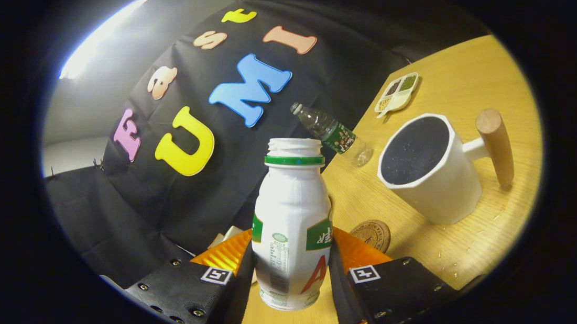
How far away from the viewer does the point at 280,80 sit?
0.74m

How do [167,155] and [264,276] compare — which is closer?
[264,276]

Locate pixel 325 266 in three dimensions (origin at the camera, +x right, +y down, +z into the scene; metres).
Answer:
(0.027, 0.089, 0.103)

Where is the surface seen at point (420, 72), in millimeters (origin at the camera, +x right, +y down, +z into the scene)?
(422, -332, 351)

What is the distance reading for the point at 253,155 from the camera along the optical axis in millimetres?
750

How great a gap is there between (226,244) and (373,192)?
0.26m

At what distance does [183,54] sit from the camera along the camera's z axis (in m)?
0.70

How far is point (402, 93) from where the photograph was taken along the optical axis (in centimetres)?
37.4

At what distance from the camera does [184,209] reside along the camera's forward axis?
2.354 ft

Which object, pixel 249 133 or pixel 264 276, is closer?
pixel 264 276

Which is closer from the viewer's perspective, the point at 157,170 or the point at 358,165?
the point at 358,165

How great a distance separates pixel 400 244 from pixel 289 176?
0.563 feet

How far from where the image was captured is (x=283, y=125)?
0.76 metres

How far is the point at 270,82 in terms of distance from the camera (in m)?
0.74

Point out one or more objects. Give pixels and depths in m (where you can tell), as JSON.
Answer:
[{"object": "coaster", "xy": [372, 233], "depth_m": 0.193}, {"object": "cup", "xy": [429, 169]}, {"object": "uncapped white bottle", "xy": [291, 227], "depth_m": 0.094}, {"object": "table", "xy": [457, 96]}]

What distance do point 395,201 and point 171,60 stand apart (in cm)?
130.2

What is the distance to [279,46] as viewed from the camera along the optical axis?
2.375 ft

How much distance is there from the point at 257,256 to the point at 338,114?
0.78 metres
